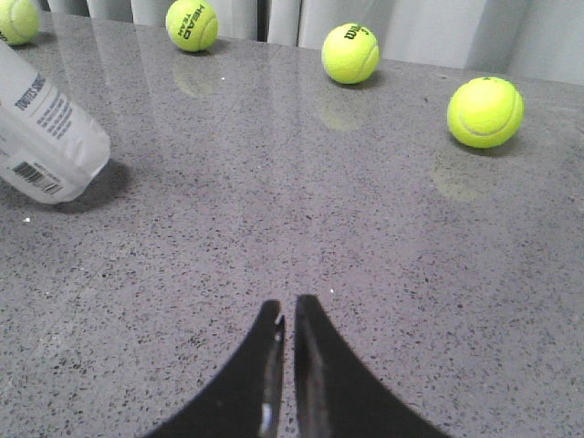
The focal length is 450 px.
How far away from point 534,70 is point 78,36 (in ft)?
2.120

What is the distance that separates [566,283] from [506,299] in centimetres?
4.9

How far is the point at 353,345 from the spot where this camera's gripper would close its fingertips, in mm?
161

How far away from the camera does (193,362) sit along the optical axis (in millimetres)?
256

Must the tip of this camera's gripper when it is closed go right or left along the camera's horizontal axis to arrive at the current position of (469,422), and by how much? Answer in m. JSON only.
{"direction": "right", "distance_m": 0.089}

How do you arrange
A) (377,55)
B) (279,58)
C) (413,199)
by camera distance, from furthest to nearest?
(279,58)
(377,55)
(413,199)

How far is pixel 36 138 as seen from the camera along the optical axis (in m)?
0.314

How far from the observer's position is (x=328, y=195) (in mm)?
380

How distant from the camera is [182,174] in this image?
398 mm

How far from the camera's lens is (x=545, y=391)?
0.814 ft

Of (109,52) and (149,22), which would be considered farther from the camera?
(149,22)

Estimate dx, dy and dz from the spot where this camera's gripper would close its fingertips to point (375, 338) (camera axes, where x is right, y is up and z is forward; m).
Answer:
(0.048, -0.046, 0.154)

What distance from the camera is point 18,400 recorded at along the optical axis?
0.237 m

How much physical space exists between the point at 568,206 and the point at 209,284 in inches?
11.87

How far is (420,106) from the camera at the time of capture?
1.690 ft

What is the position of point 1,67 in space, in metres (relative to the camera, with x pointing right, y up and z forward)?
(-0.180, 0.087, 0.276)

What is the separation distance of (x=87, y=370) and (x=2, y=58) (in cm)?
19.5

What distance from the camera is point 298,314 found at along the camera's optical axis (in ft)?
0.340

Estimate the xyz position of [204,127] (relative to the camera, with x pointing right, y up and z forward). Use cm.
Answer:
(-9.4, 8.5, 46.5)

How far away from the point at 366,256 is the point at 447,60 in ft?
1.311

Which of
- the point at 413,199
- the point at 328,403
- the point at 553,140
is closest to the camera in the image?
the point at 328,403

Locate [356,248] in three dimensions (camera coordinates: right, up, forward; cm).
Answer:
(4.5, -2.9, 33.1)

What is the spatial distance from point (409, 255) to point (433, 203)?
7.1cm

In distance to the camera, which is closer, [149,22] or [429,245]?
[429,245]

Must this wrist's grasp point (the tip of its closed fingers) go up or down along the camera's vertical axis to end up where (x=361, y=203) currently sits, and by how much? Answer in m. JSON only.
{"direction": "up", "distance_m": 0.037}

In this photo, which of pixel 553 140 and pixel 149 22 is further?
pixel 149 22

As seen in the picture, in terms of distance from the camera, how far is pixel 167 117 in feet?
1.570
